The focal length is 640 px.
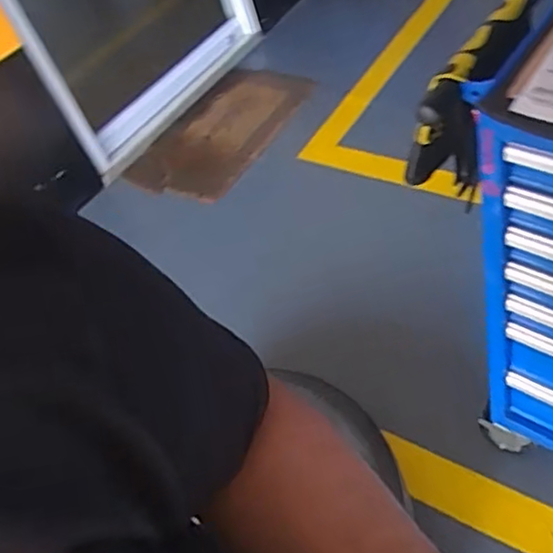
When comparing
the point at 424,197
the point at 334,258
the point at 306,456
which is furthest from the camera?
the point at 334,258

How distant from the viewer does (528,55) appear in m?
0.74

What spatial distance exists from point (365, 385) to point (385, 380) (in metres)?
0.07

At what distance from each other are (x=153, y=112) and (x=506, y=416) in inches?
71.82

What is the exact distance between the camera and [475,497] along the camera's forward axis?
134.6 cm

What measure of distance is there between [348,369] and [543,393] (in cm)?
108.4

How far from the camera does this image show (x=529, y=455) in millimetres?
1374

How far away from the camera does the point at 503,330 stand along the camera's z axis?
102.4cm

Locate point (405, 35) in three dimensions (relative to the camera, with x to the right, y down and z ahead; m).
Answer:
(0.554, -1.030, 2.571)

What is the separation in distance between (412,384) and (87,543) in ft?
6.54

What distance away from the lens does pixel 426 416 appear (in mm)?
2073

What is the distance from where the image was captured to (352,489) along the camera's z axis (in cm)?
36.6

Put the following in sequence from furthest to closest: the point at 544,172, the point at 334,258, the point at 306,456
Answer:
the point at 334,258 → the point at 544,172 → the point at 306,456

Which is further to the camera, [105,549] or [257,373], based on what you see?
[257,373]

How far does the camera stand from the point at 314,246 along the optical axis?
217.5 centimetres

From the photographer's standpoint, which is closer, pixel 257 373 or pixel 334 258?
pixel 257 373

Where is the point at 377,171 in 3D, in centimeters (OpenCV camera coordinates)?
(33.6, -34.7, 204.9)

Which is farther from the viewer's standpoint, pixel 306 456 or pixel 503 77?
pixel 503 77

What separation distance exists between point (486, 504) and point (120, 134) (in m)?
1.81

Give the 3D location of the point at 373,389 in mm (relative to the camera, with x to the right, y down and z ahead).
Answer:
(328, 361, 2145)

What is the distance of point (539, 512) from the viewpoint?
1.31 metres

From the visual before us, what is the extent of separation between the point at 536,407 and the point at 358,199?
1.05m

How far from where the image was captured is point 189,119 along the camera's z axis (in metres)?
2.55
